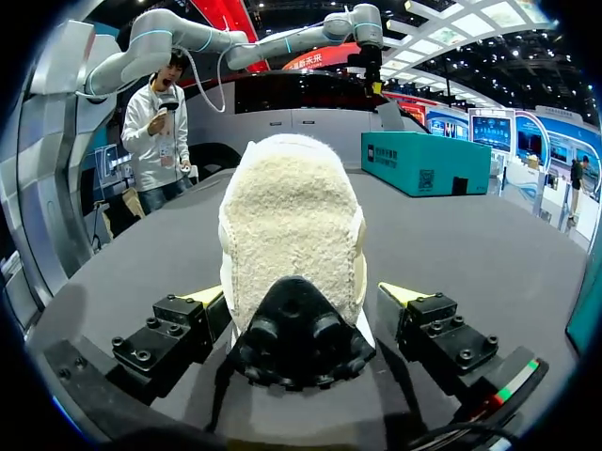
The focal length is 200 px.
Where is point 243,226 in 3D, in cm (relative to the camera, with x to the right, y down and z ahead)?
(-2.0, 0.3, 6.2)

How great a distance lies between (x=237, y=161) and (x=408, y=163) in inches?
95.39

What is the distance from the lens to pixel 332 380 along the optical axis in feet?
0.260

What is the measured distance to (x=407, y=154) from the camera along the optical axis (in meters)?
0.381

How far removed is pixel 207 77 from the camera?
2.767 metres

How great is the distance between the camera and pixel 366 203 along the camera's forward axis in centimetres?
36.4

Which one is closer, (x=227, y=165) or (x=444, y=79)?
(x=227, y=165)

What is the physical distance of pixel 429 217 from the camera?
288 mm

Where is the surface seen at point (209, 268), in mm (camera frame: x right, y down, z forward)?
(-106, 57, 197)

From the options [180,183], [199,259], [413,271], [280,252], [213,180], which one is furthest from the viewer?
[180,183]

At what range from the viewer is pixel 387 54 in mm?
4075

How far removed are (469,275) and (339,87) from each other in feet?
9.106

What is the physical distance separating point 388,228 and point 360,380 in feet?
0.701

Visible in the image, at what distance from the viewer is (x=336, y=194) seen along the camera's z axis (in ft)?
0.209

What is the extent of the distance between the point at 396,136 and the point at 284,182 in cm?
45.8

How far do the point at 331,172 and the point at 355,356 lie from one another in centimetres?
9.3

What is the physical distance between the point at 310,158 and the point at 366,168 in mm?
655

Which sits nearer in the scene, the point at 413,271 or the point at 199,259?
the point at 413,271

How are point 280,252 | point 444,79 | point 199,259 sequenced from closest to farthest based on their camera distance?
point 280,252
point 199,259
point 444,79

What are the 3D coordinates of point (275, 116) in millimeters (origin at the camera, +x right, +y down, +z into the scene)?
(-384, -1280, 2305)

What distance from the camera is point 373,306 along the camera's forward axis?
0.140m

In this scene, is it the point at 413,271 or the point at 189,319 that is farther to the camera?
the point at 413,271

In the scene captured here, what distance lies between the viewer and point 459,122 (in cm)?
448.6
